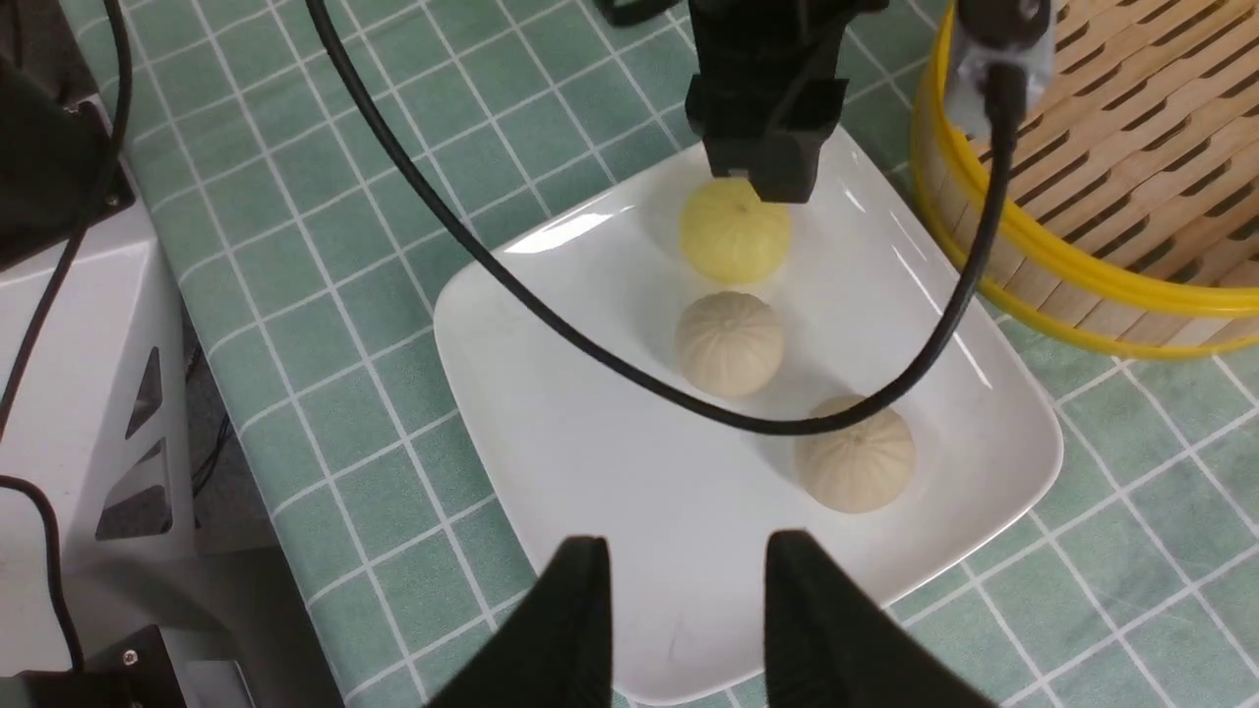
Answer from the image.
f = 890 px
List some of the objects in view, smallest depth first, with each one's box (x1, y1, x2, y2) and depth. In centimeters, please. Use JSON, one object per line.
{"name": "white square plate", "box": [435, 130, 1062, 703], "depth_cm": 42.3}
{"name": "bamboo steamer basket", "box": [912, 0, 1259, 359], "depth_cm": 43.0}

